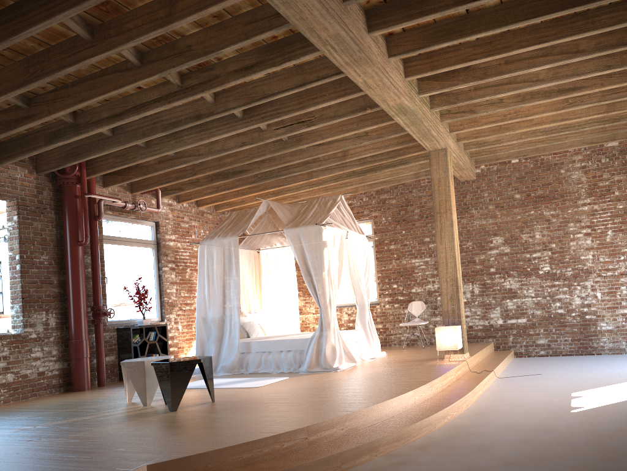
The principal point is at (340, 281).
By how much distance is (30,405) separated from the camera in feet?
21.5

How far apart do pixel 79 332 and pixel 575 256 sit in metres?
8.27

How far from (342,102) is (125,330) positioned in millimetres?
4869

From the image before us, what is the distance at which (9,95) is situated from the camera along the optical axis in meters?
5.26

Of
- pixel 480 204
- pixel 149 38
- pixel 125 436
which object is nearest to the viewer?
pixel 125 436

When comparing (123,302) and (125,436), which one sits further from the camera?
(123,302)

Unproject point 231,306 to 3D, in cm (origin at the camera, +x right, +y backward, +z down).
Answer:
(-169, -838, 38)

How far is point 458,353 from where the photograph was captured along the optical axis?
7.89 meters

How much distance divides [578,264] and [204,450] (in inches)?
317

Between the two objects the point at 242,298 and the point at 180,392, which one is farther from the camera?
the point at 242,298

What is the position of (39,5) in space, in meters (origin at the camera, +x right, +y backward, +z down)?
(-2.34, -4.19, -2.14)

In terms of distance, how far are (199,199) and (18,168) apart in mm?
3294

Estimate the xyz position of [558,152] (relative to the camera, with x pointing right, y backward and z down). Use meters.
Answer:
(3.95, -9.83, -2.36)

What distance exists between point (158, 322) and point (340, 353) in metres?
3.65

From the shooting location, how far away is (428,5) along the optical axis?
187 inches

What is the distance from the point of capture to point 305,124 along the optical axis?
284 inches

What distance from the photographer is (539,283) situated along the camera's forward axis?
9935 millimetres

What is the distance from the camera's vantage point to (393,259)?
11.1 m

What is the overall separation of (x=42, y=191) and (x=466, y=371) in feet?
21.4

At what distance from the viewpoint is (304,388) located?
620 centimetres

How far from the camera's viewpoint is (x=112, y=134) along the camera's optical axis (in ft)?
22.9

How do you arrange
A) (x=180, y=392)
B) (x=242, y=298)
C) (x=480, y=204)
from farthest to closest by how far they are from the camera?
1. (x=480, y=204)
2. (x=242, y=298)
3. (x=180, y=392)

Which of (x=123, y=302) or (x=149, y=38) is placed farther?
(x=123, y=302)
